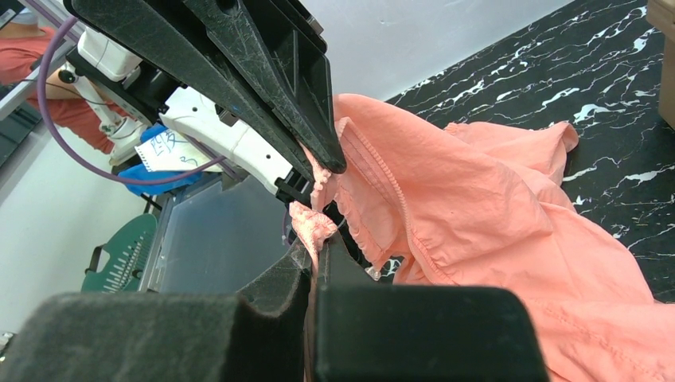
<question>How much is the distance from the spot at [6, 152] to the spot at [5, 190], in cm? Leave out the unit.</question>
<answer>22.2</answer>
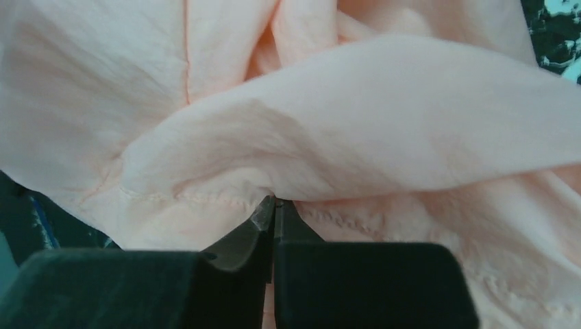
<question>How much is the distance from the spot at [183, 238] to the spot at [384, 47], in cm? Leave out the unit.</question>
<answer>12.9</answer>
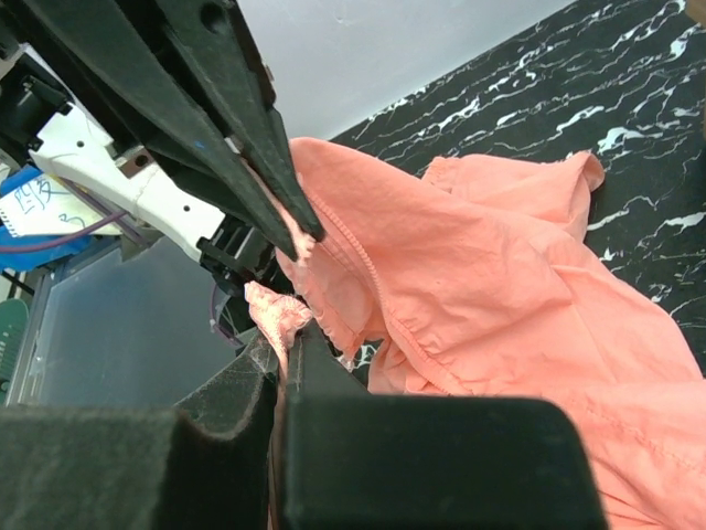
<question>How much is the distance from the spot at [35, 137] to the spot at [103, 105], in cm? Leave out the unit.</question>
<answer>34.1</answer>
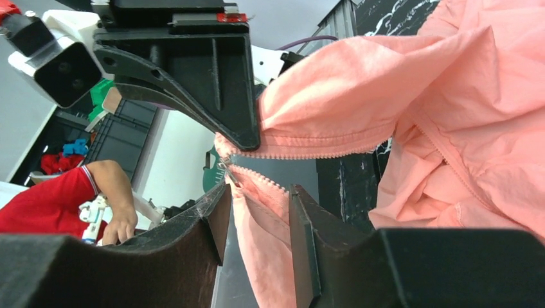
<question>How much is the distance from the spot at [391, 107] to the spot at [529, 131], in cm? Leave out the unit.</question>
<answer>15.4</answer>
